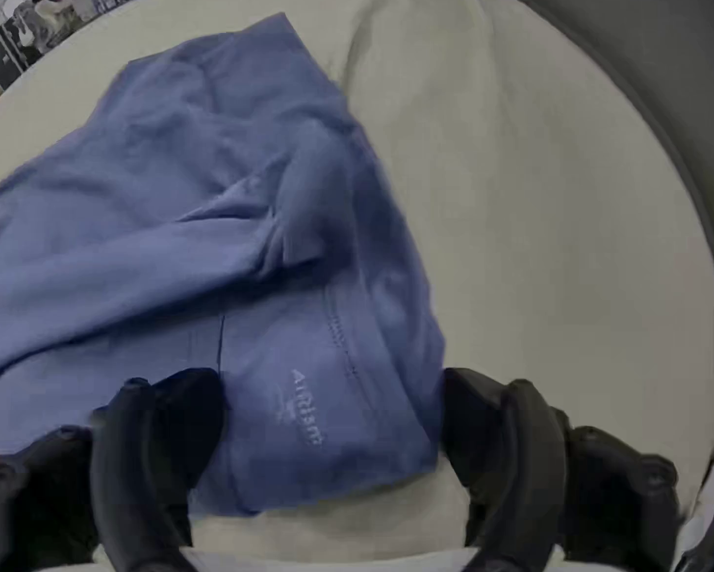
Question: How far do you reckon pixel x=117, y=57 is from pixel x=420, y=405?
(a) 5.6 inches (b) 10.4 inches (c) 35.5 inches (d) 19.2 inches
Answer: d

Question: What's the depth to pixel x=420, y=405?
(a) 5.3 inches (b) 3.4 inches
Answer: b

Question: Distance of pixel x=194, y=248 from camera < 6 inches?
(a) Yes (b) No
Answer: a

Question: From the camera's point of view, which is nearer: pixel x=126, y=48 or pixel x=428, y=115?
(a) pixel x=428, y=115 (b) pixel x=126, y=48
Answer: a

